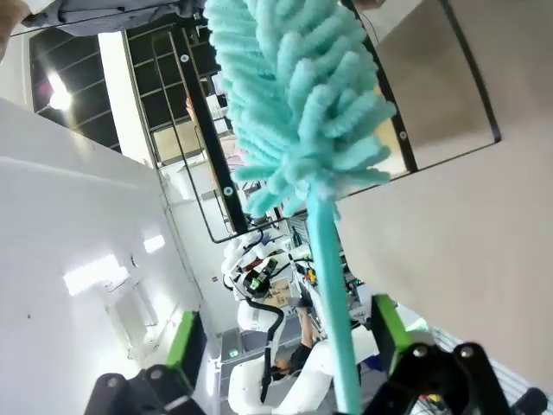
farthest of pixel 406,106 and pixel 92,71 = Pixel 92,71
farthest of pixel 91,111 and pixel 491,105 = Pixel 91,111
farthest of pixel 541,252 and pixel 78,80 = Pixel 78,80
